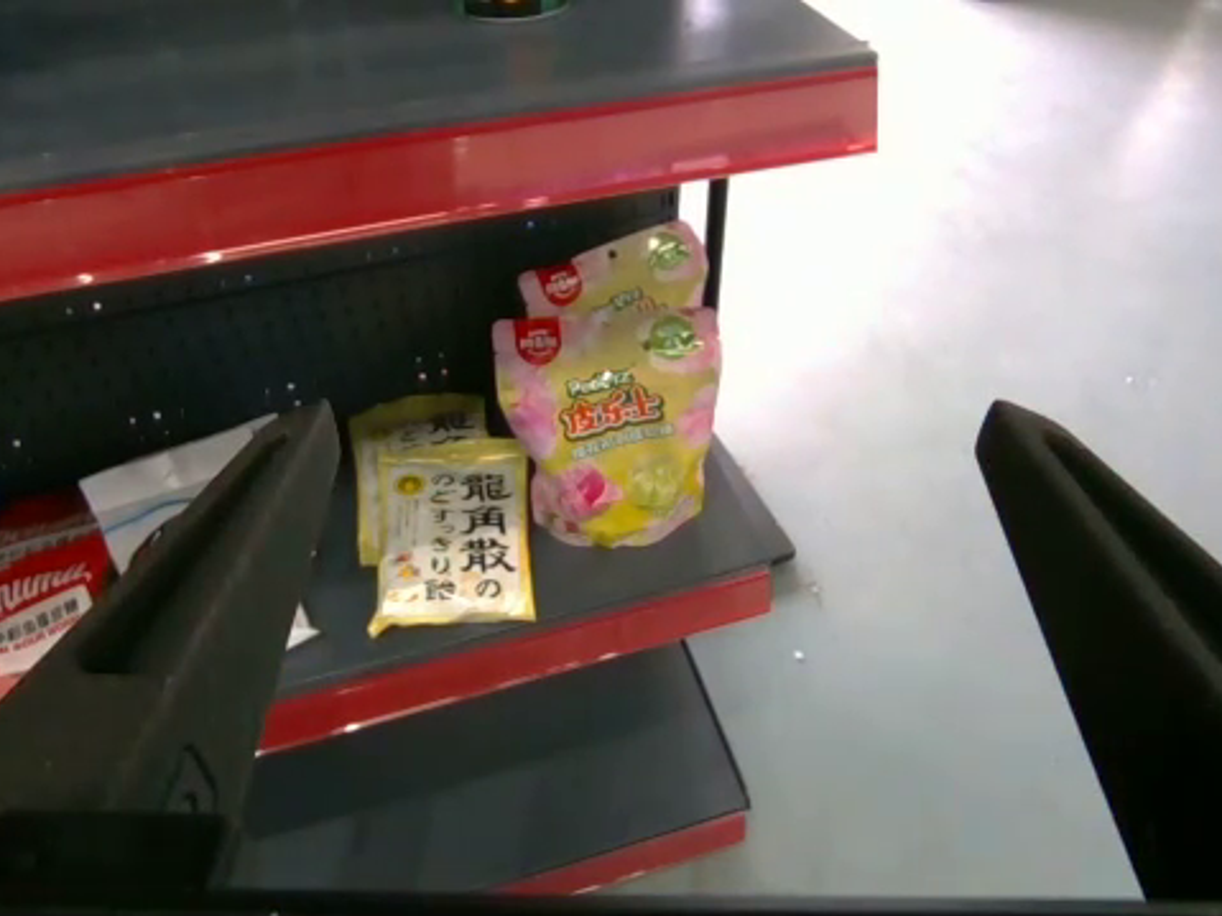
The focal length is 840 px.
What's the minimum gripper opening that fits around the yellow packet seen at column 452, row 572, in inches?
4.8 in
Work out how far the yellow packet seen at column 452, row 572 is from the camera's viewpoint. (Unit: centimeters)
69.3 cm
